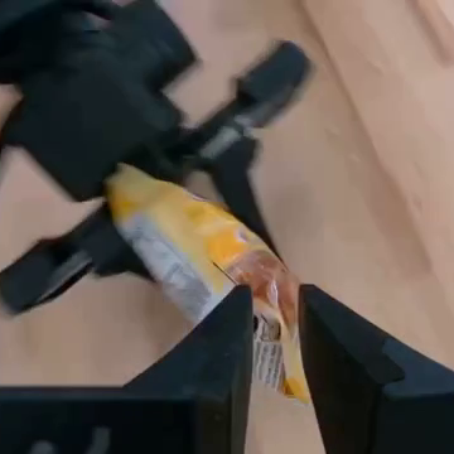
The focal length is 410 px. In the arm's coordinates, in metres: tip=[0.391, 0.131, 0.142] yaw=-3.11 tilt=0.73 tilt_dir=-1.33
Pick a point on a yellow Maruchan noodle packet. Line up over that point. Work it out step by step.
Yellow Maruchan noodle packet: pixel (202, 254)
Spot straight below the gripper: (287, 315)
Offset right in the image ≈ -0.030 m
Offset up in the image ≈ 0.023 m
Image right, in the arm's axes = (cos(yaw), sin(yaw)) = (cos(-3.11), sin(-3.11)) = (-1.000, -0.032)
Image up, in the arm's axes = (-sin(yaw), cos(yaw)) = (0.032, -1.000)
Move = offset right * image right + offset up * image up = -0.030 * (-1.000, -0.032) + 0.023 * (0.032, -1.000) = (0.031, -0.022) m
New position = tip + move = (0.391, 0.131) + (0.031, -0.022) = (0.422, 0.109) m
Length of the move = sqrt(0.031^2 + (-0.022)^2) = 0.038 m
Lined up to begin with (within 0.02 m)? 0.038 >= 0.02, so no
